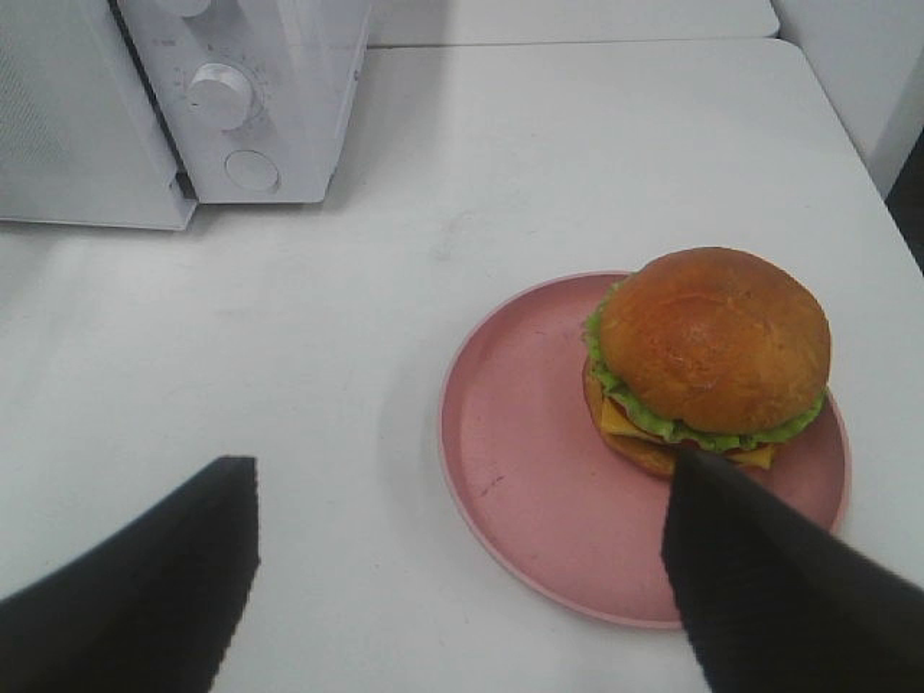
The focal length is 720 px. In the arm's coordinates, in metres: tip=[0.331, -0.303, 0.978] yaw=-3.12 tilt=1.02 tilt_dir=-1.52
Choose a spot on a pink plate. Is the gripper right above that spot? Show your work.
Pink plate: pixel (534, 477)
Spot straight below the gripper: below the image
Offset right in the image: about 0.033 m
Offset up in the image: about 0.118 m
Image right, in the arm's axes = (cos(yaw), sin(yaw)) = (cos(-3.12), sin(-3.12)) = (-1.000, -0.022)
Image up, in the arm's axes = (-sin(yaw), cos(yaw)) = (0.022, -1.000)
Move = offset right * image right + offset up * image up = 0.033 * (-1.000, -0.022) + 0.118 * (0.022, -1.000) = (-0.030, -0.119) m
Target = tip + move = (0.331, -0.303) + (-0.030, -0.119) = (0.301, -0.422) m
Length of the move = sqrt((-0.030)^2 + (-0.119)^2) = 0.123 m
Lined up (within 0.02 m)? 0.123 >= 0.02, so no
